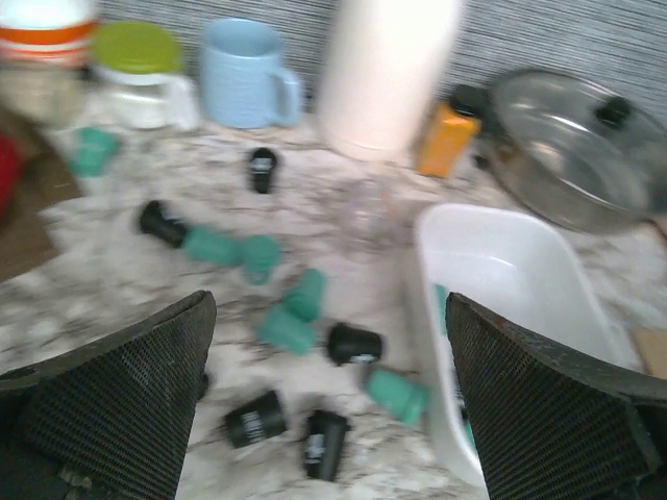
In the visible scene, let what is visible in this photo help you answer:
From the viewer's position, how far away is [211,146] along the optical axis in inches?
18.05

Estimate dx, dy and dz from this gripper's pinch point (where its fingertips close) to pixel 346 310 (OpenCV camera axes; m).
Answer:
(0.018, 0.036, 0.225)

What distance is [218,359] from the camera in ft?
1.062

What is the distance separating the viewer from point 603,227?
46.5cm

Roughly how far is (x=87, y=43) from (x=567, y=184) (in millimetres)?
532

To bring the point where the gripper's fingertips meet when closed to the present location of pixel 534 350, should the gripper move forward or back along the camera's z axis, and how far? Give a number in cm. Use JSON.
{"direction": "back", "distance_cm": 5.8}

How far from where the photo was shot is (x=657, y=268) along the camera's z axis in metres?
0.506

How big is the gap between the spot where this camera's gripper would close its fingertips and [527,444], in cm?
8.2

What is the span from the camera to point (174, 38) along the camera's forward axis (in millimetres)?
422

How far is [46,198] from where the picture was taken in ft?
1.212

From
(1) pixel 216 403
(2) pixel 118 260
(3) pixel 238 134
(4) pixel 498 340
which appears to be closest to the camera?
(4) pixel 498 340

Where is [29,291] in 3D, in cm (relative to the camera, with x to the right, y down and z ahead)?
(-24.2, 3.2, 32.1)

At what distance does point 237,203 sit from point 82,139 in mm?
155

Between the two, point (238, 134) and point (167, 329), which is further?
point (238, 134)

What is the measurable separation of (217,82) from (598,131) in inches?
20.86

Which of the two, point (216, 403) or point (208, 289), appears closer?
point (216, 403)

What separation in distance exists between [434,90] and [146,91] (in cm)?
30.6

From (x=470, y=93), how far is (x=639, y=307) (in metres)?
0.310

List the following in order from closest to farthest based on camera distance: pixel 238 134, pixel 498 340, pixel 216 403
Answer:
pixel 498 340 → pixel 216 403 → pixel 238 134

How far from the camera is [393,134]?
47.2cm

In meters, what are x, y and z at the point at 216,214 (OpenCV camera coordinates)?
(-0.116, -0.037, 0.406)

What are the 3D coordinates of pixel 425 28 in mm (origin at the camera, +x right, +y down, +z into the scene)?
(87, -210, 382)

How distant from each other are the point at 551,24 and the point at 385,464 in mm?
575

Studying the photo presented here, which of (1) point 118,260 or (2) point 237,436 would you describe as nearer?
(2) point 237,436

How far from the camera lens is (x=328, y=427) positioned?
0.281 meters

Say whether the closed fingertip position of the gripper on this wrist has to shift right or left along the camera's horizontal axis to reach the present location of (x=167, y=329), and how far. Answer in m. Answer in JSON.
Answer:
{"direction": "left", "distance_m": 0.037}

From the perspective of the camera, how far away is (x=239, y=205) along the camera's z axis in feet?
1.373
